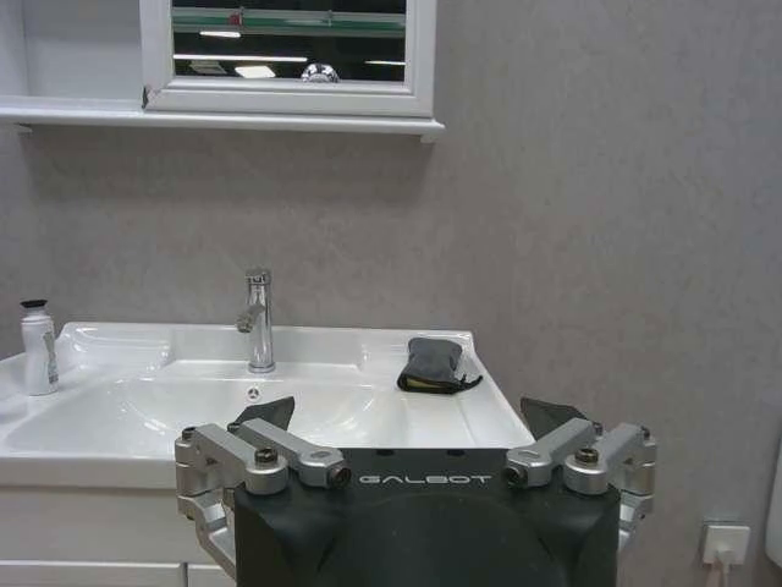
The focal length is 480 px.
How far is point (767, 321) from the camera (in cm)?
96.5
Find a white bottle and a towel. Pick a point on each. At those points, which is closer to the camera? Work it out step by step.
White bottle: pixel (39, 349), depth ≈ 72.5 cm
Towel: pixel (433, 365), depth ≈ 81.1 cm
Compare the depths: 72.5 < 81.1
Closer: white bottle
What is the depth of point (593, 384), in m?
0.983
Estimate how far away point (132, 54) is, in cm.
87.1
